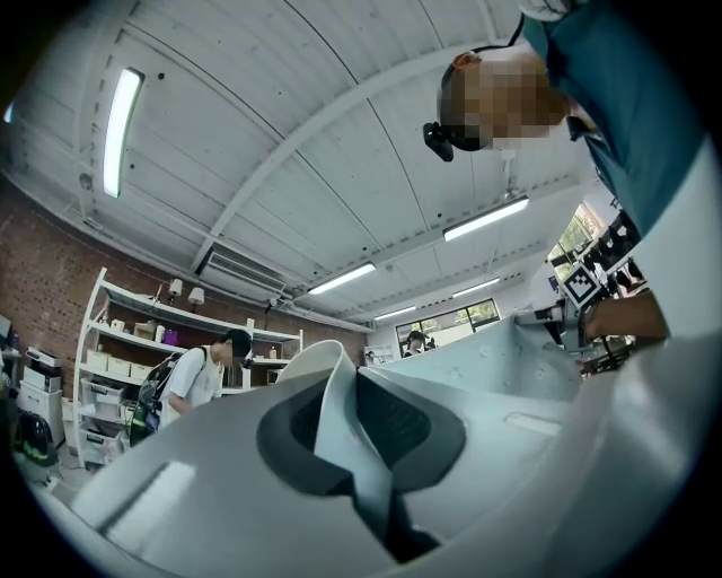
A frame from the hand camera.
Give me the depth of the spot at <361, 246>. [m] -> 2.526 m
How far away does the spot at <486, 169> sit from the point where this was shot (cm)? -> 145.9 cm
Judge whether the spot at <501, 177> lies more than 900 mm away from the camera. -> Yes
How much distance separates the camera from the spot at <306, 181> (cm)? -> 151.0 cm
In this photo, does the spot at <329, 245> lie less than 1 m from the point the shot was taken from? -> No
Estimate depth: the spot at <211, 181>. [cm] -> 123.8 cm
